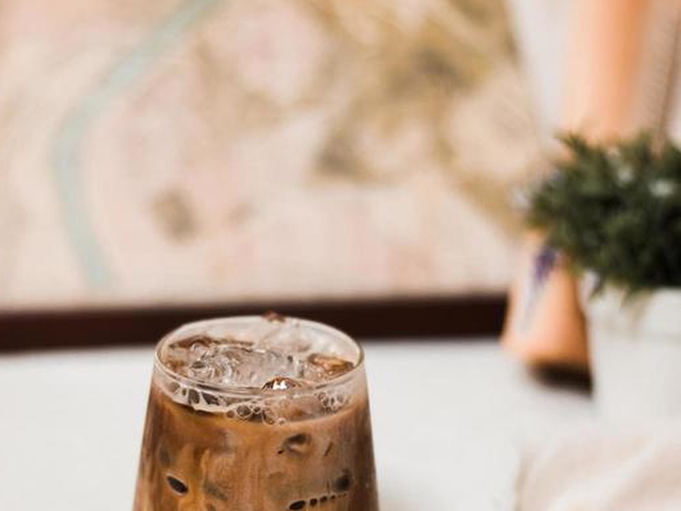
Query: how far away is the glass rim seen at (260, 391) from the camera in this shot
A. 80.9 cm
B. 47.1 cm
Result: B
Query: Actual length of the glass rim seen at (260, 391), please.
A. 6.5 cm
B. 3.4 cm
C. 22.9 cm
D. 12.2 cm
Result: A
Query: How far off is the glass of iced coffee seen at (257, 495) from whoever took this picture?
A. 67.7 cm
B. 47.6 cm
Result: B
